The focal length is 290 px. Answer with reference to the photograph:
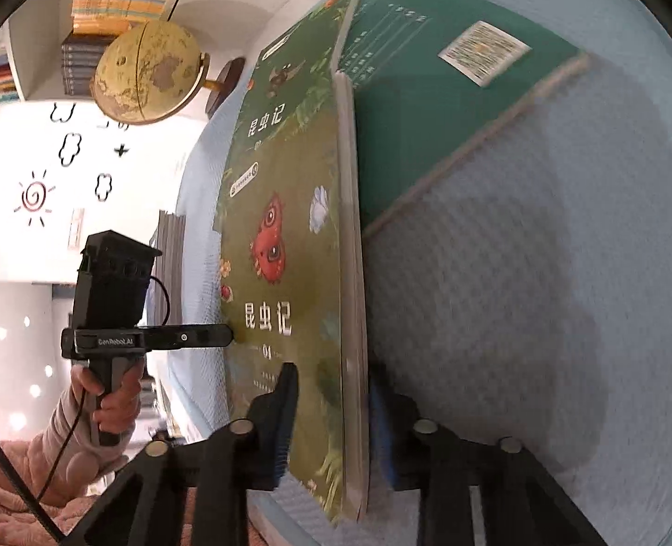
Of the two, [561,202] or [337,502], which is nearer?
[561,202]

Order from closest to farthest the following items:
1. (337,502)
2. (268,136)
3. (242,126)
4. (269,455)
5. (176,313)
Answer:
1. (269,455)
2. (337,502)
3. (268,136)
4. (242,126)
5. (176,313)

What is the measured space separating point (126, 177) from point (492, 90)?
194.3 centimetres

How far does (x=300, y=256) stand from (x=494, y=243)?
0.276 ft

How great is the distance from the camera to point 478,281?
84 millimetres

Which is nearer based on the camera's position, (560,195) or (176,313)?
(560,195)

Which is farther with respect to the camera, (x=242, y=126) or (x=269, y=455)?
(x=242, y=126)

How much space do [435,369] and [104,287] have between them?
0.241 m

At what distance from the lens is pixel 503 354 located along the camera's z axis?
0.244ft

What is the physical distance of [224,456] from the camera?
5.8cm

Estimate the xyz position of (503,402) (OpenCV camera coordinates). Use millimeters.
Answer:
(52, 39, 71)

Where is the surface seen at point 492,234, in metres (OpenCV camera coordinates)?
(0.050, -0.013, 0.081)

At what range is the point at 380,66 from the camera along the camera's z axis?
0.409 feet

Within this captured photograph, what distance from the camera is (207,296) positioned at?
0.298 meters

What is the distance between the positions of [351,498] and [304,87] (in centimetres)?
22.4

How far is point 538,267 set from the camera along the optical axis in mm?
69

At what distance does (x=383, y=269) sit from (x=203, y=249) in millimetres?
280

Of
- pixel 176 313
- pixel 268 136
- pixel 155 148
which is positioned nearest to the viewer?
pixel 268 136

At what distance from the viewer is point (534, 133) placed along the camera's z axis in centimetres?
6.9

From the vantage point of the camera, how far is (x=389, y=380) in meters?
0.103

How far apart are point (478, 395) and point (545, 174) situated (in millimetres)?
74

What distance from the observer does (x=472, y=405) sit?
3.09 inches

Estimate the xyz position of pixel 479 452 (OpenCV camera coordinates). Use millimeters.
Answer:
(40, 48, 60)
